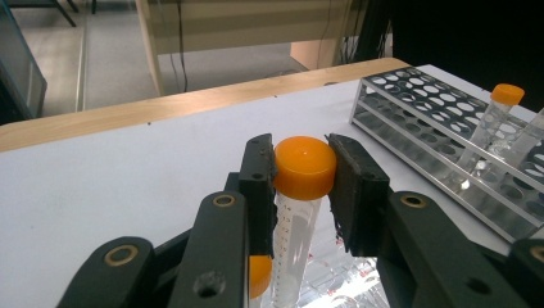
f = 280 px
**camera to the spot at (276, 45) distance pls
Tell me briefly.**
Looking through the camera, the spot at (276, 45) is about 102.1 inches away.

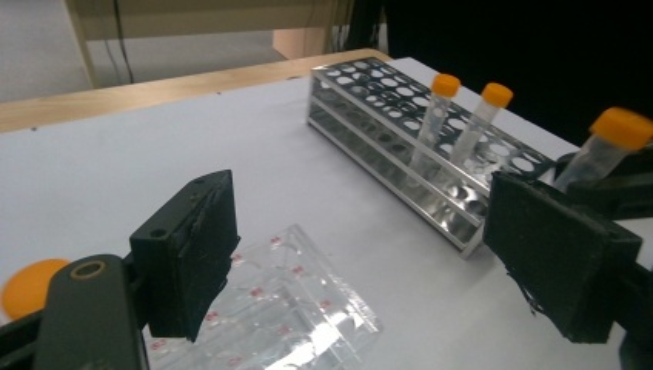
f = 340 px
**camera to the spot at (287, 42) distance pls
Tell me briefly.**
Looking through the camera, the spot at (287, 42) is about 84.0 inches away.

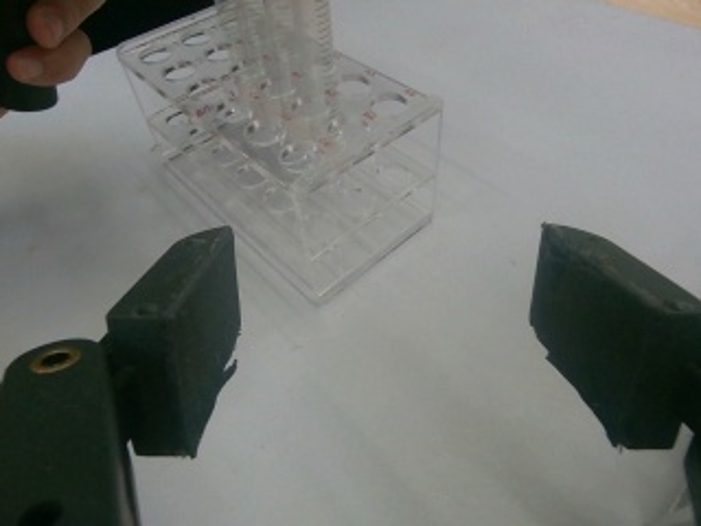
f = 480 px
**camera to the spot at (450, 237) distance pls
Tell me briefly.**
Looking through the camera, the spot at (450, 237) is about 9.7 inches away.

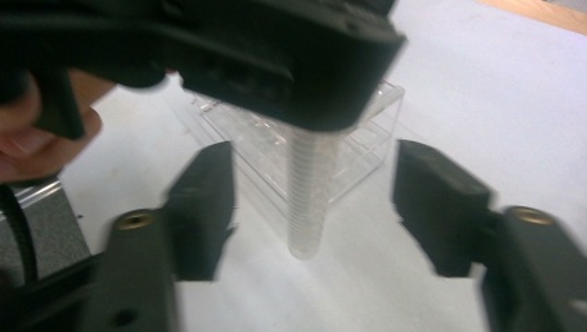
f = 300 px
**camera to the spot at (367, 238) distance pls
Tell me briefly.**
Looking through the camera, the spot at (367, 238) is about 7.9 inches away.

